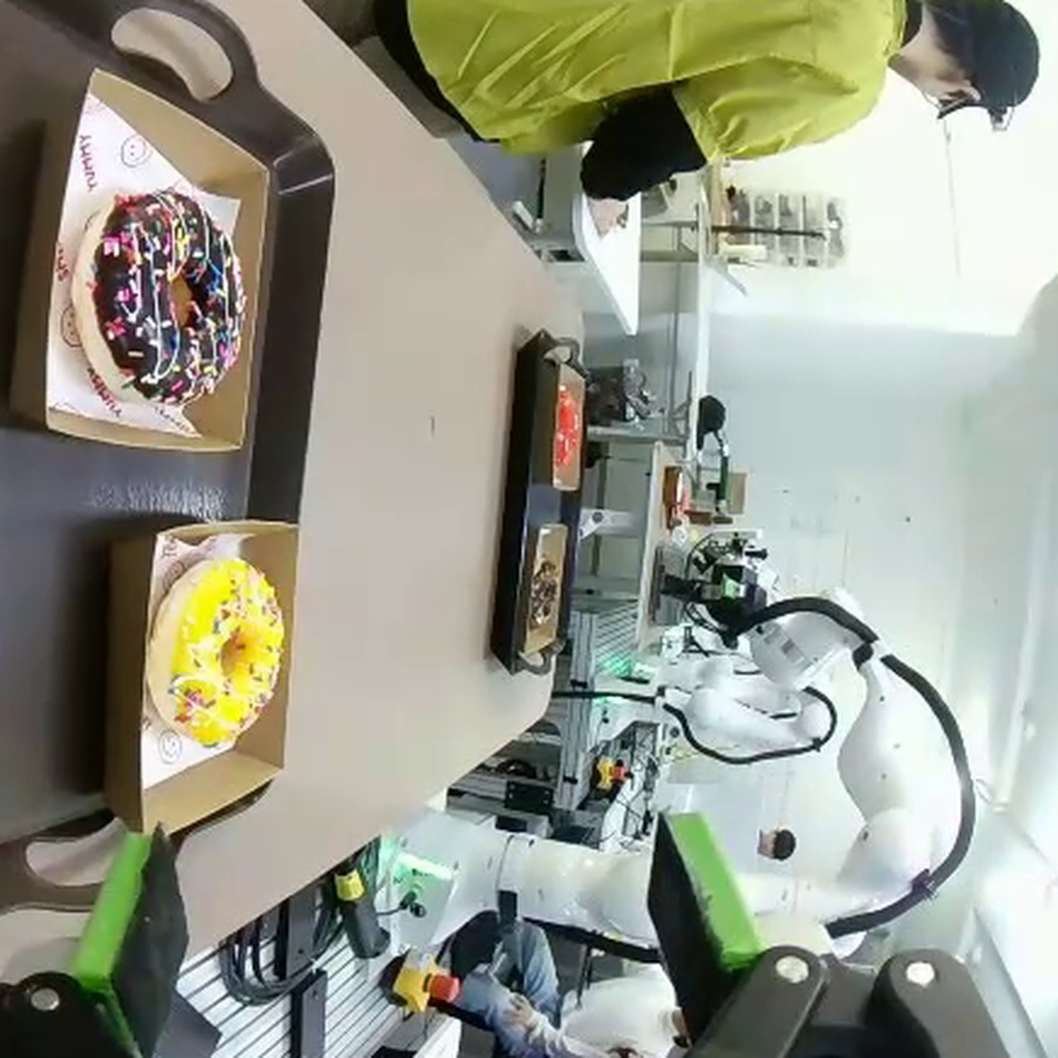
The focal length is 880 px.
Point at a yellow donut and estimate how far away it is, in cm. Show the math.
Location: (214, 649)
Edges: (207, 744), (222, 562)
Size in the image = sqrt((222 - 207)**2 + (744 - 562)**2) = 183 px
Physical size ~ 9.0 cm
Distance from the camera = focal length * physical size / size in the image = 880 * 9.0 / 183 = 43.3 cm
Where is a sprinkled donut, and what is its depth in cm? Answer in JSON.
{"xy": [158, 285], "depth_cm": 33.6}
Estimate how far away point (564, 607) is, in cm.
115.1
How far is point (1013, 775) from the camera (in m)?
3.382
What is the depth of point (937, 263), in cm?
383.8
